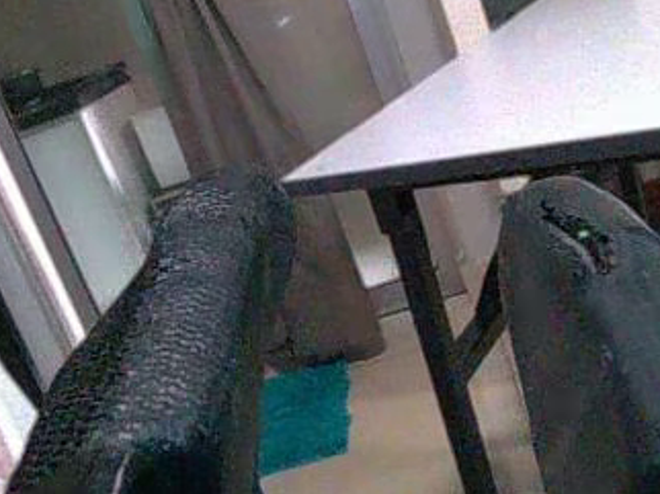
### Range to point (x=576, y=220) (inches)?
~3.2in

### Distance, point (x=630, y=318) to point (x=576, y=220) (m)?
~0.015m

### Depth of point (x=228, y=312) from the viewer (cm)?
~6.7cm

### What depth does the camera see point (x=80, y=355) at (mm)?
~71mm

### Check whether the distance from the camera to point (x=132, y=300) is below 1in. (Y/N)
N

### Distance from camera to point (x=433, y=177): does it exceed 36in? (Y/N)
N

